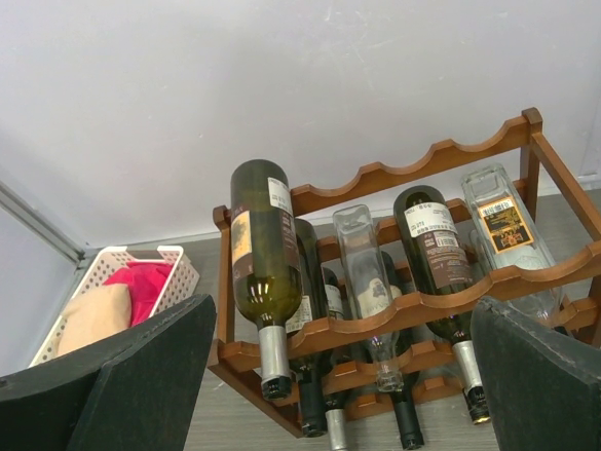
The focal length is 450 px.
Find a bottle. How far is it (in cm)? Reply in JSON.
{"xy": [267, 277], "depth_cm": 46.1}
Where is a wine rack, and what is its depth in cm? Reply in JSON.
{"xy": [599, 264], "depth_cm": 42.4}
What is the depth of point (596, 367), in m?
0.08
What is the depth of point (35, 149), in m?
0.83
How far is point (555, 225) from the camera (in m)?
0.75
